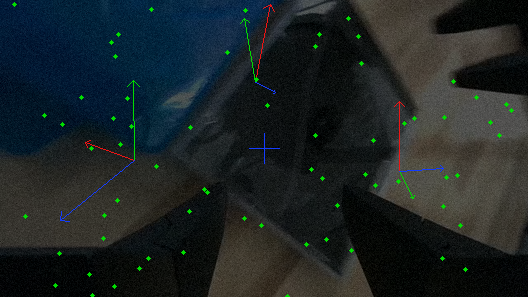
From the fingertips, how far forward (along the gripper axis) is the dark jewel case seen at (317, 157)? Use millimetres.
53 mm
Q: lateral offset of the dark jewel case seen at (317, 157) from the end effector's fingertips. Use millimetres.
right 20 mm
